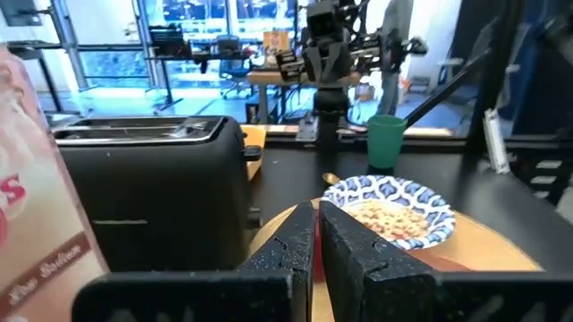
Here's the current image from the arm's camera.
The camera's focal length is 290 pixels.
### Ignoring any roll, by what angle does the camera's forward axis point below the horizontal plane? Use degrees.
26

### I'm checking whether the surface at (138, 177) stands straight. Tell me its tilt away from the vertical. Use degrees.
5

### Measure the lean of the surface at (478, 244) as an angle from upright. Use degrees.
87

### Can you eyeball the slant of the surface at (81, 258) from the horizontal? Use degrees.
85

